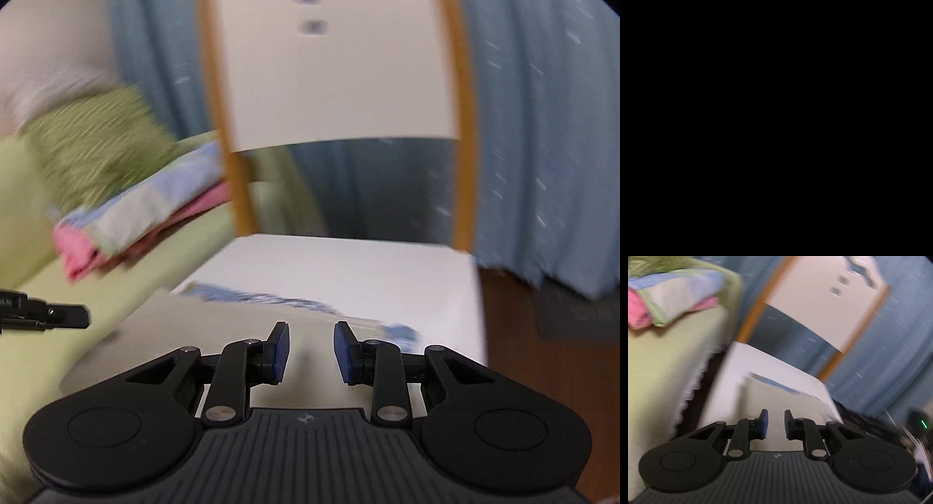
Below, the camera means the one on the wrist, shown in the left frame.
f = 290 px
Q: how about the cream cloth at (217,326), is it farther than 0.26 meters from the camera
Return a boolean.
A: false
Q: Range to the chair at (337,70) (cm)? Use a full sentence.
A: The camera is separated from the chair at (337,70) by 30.0 centimeters.
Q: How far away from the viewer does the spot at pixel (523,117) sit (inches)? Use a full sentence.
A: The distance between the lens and the spot at pixel (523,117) is 20.9 inches.
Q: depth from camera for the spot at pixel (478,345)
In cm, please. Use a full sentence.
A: The camera is separated from the spot at pixel (478,345) by 19.8 centimeters.
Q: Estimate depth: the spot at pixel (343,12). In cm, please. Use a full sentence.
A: The range from the camera to the spot at pixel (343,12) is 25.5 centimeters.
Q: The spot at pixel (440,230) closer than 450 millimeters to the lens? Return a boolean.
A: false
